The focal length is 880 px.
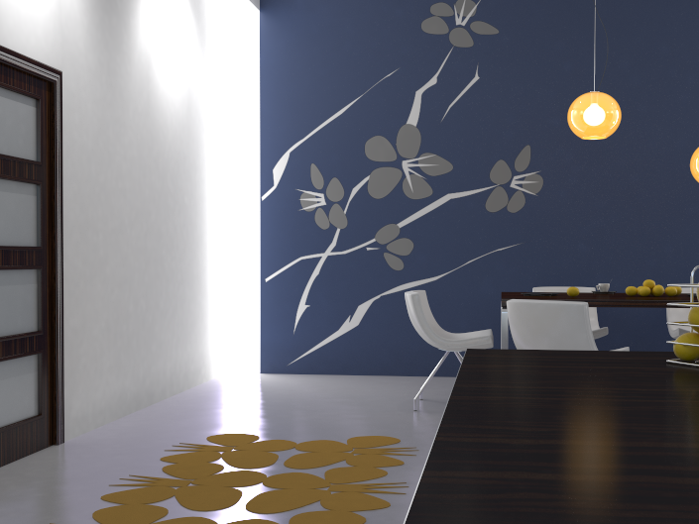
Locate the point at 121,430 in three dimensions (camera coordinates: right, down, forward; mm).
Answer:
(-1358, 1008, 5332)

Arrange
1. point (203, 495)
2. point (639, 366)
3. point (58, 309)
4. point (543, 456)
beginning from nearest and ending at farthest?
point (543, 456)
point (639, 366)
point (203, 495)
point (58, 309)

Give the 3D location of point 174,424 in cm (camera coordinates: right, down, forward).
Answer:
(-108, 101, 550)

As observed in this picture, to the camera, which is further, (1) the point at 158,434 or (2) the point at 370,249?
(2) the point at 370,249

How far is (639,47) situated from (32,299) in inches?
206

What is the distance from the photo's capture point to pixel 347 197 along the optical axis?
773cm

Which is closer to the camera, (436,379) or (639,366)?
(639,366)

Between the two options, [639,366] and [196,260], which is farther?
[196,260]

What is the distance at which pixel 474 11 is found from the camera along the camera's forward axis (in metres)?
7.53

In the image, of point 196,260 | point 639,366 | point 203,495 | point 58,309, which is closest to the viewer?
point 639,366

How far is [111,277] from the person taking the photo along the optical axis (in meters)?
5.61

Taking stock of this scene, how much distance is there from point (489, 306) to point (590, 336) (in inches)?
111

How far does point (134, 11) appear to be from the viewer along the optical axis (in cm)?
595

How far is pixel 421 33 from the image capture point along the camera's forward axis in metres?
7.61

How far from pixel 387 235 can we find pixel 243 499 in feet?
13.6

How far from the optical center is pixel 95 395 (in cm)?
539

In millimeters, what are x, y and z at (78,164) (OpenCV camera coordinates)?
(-1553, -558, 5185)

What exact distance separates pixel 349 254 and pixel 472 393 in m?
6.53

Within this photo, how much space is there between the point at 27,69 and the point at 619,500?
452 centimetres

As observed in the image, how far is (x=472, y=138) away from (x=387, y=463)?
3.86 m

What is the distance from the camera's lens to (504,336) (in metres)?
5.44

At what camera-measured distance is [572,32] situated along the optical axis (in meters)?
7.39

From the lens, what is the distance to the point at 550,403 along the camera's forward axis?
1111 millimetres
